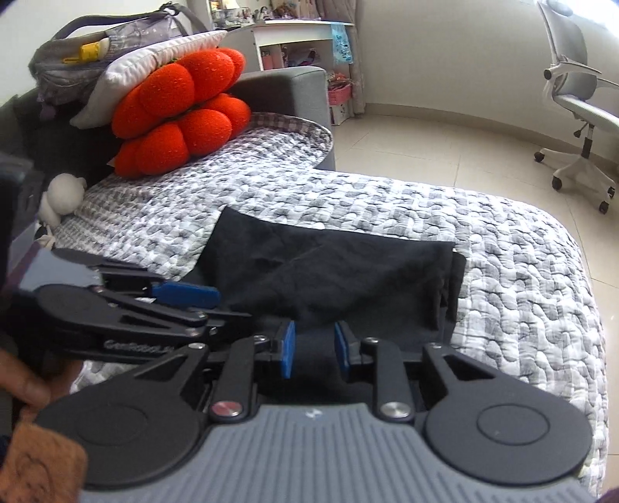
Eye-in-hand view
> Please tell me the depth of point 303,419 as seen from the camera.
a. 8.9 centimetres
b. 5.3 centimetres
b. 5.3 centimetres
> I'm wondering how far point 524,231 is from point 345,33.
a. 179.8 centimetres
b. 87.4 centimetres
a. 179.8 centimetres
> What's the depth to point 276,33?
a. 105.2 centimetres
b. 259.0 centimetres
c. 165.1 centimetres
a. 105.2 centimetres
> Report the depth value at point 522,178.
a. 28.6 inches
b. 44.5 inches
b. 44.5 inches
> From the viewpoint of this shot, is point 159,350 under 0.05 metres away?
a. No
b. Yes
a. No
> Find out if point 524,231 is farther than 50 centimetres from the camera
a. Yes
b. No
b. No
